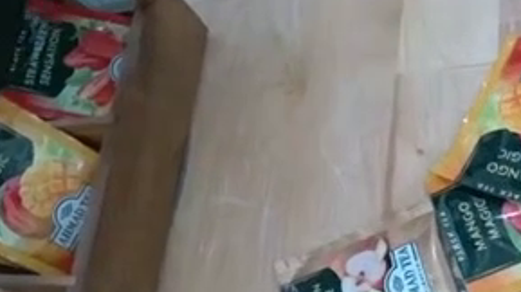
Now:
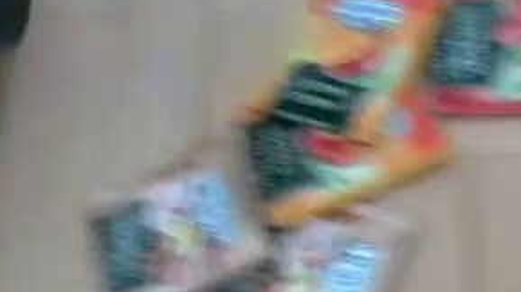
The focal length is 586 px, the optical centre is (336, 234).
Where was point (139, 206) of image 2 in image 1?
[325, 276]
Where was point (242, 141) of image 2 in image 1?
[431, 212]
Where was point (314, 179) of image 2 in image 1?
[513, 255]
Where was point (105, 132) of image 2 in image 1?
[287, 200]
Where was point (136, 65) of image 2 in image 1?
[316, 133]
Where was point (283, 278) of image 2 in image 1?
out of view
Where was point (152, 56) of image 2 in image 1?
[332, 124]
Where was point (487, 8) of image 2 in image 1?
out of view
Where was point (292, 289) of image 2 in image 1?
out of view
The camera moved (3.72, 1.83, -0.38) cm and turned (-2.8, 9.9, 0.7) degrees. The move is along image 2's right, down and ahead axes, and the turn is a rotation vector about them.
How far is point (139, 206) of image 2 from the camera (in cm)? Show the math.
In image 1: (325, 276)
Lens distortion: small
With the camera's turn undone = (325, 276) rotated by (2.8, -9.9, -0.7) degrees = (223, 248)
Parallax in x = 223 − 139 = 84 px
Pixels from centre = 223 − 336 = -113 px
Depth = (focal length × move right − pixels from centre × move ahead) ÷ parallax = (586 × 3.72 − (-113) × (-0.38)) ÷ 84 = (2179.92 − 42.94) ÷ 84 = 2136.98 ÷ 84 = 25.4 cm
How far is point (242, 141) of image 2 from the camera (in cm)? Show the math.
In image 1: (431, 212)
Lens distortion: small
With the camera's turn undone = (431, 212) rotated by (2.8, -9.9, -0.7) degrees = (329, 183)
Parallax in x = 329 − 242 = 87 px
Pixels from centre = 329 − 336 = -7 px
Depth = (focal length × move right − pixels from centre × move ahead) ÷ parallax = (586 × 3.72 − (-7) × (-0.38)) ÷ 87 = (2179.92 − 2.66) ÷ 87 = 2177.26 ÷ 87 = 25.0 cm
